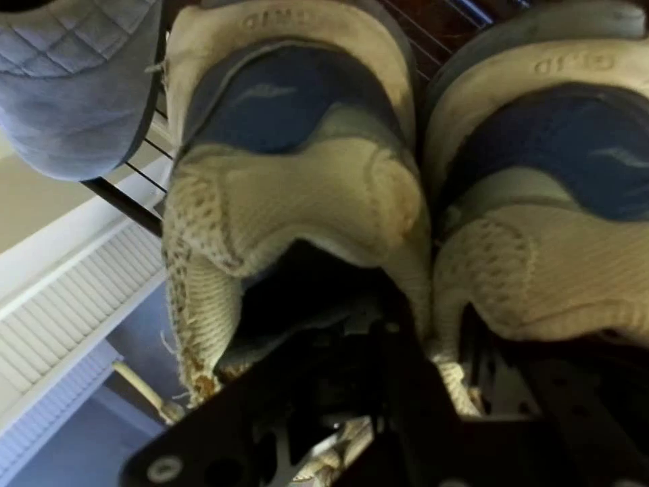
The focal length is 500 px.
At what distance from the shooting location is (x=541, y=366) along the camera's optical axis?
10.2 centimetres

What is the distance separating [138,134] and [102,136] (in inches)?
0.97

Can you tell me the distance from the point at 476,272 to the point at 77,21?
0.822ft

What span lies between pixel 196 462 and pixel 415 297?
0.076 metres

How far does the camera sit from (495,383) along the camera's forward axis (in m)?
0.123

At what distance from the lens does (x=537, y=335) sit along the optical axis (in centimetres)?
10.9

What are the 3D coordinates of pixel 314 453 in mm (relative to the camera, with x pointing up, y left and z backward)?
(-50, 2, -118)

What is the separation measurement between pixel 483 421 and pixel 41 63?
290mm

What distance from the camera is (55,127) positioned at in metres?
0.315

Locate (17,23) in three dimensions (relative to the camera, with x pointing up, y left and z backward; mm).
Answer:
(113, 157, -258)

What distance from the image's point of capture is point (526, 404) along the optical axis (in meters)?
0.099

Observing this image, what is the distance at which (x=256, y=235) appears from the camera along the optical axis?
0.389 feet

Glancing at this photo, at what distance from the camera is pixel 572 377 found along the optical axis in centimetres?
9.8

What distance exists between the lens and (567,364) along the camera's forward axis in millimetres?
103

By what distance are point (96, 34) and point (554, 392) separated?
282 mm

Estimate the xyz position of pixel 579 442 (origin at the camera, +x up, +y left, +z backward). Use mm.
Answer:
(-32, -41, -78)

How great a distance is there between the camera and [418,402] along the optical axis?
9.1 cm
